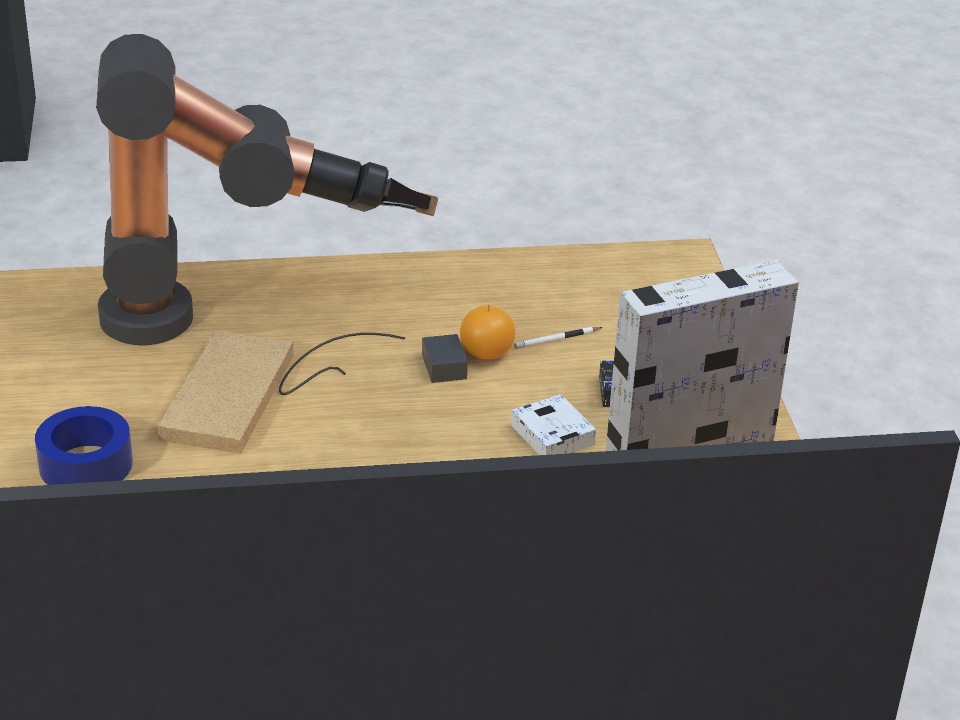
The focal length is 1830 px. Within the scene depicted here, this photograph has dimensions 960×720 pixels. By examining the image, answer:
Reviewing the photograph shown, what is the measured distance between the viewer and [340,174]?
2435 millimetres

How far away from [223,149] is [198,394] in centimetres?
32.0

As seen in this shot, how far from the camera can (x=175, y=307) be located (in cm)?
250.6

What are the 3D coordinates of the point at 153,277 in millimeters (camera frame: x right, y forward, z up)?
(-435, 2439, 110)

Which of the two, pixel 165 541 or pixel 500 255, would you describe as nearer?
pixel 165 541

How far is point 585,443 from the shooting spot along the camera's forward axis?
7.654 ft

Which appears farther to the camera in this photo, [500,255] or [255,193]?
[500,255]

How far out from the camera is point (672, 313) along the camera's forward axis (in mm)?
2110

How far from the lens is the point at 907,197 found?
4158 mm

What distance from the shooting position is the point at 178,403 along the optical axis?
7.708ft

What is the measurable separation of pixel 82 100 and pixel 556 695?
2808 mm

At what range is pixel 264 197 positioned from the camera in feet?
7.932

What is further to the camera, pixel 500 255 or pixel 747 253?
pixel 747 253

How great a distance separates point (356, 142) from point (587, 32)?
85.0 centimetres

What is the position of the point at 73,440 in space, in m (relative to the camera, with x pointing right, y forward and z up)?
(-0.511, 2.298, -0.101)

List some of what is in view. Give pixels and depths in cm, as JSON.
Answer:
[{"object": "pen", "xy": [555, 337], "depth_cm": 252.6}]

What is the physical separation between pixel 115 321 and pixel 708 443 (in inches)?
32.32

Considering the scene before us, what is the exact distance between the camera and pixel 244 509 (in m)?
1.788
